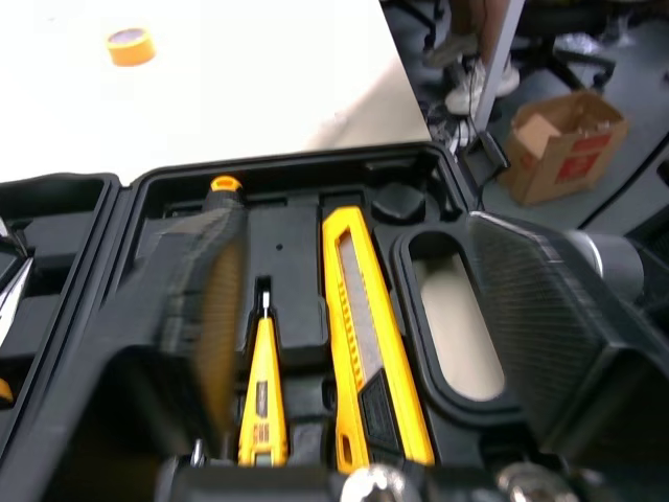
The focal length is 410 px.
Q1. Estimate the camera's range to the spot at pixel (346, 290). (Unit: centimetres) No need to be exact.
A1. around 19 cm

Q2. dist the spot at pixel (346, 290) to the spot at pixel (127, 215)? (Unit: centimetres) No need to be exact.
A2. around 13 cm

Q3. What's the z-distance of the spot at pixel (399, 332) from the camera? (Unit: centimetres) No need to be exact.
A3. around 18 cm

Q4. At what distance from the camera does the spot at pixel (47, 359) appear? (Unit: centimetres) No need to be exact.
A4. around 17 cm

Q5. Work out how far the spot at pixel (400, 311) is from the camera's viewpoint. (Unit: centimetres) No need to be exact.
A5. around 19 cm

